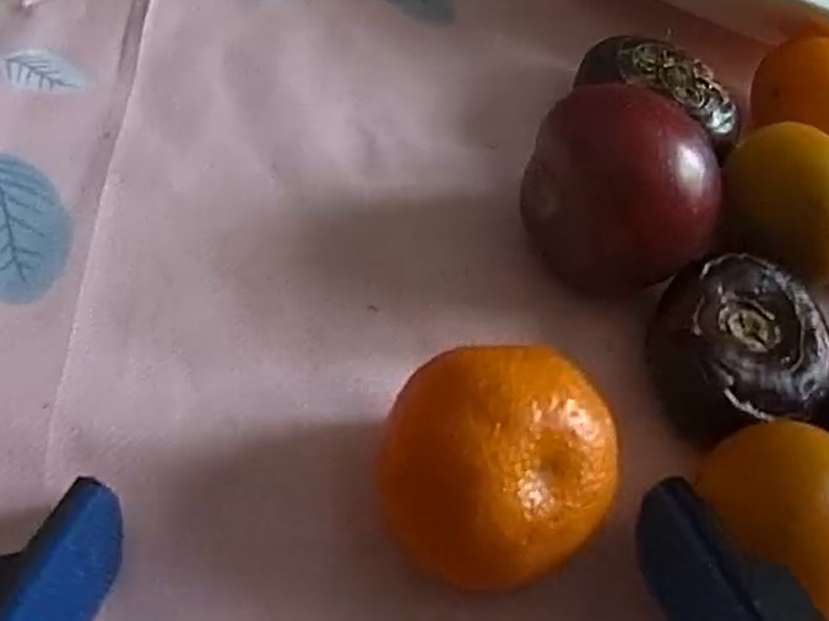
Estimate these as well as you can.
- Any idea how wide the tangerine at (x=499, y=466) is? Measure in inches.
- The tangerine at (x=499, y=466): about 1.4 in.
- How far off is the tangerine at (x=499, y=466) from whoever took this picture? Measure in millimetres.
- Maybe 99 mm.
